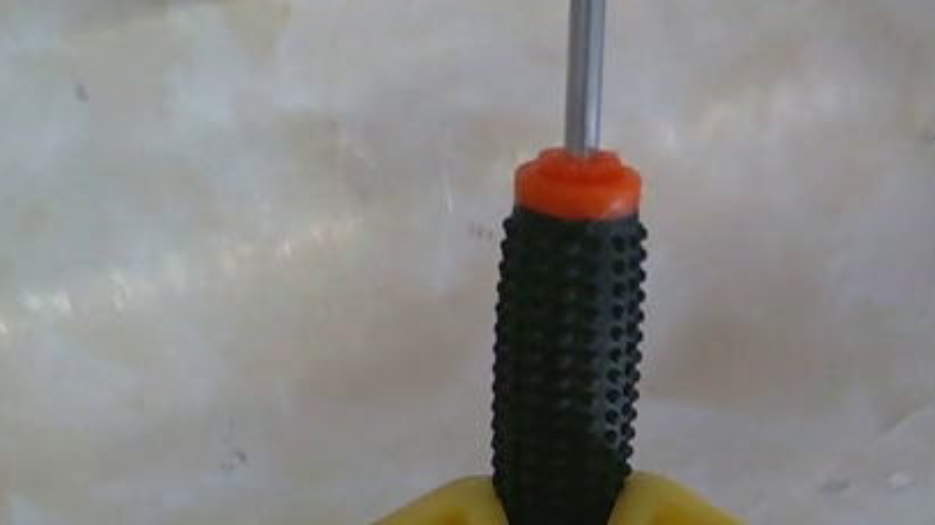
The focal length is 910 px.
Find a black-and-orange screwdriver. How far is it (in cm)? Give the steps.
Position in the image: (569, 319)
Endpoints: (517, 191), (638, 199)
Span in the image = √((638 - 517)² + (199 - 191)²) = 121 px
True span ≈ 1.1 cm
Depth = focal length · true span / span in the image = 910 · 1.1 / 121 = 8.3 cm
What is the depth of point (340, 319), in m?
0.195
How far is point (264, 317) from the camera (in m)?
0.193
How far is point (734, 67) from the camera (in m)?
0.206
